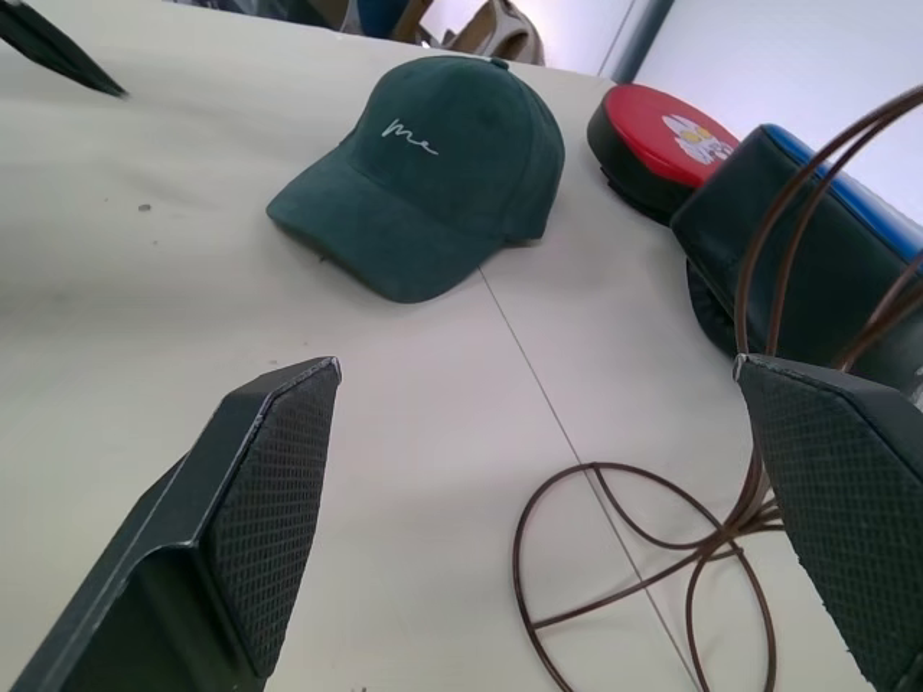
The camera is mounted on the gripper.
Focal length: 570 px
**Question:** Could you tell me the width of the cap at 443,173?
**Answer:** 151 millimeters

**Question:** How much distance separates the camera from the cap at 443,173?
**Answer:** 424 millimeters

